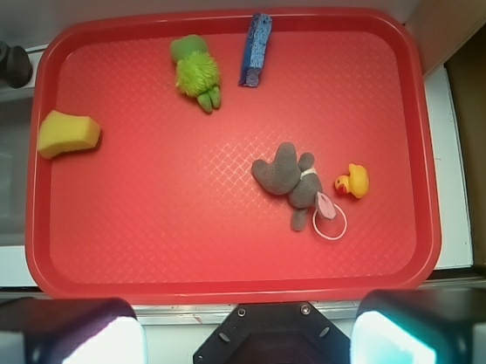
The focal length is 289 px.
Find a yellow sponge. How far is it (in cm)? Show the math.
Location: (69, 134)
Edge pixels: (38, 132), (99, 143)
Apparent size = √((99 − 38)² + (143 − 132)²) = 62 px
Physical size ≈ 6.4 cm
Depth = focal length × physical size / apparent size = 289 × 6.4 / 62 = 29.8 cm
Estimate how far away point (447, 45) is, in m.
0.267
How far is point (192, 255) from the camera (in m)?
0.300
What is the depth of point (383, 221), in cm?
29.8
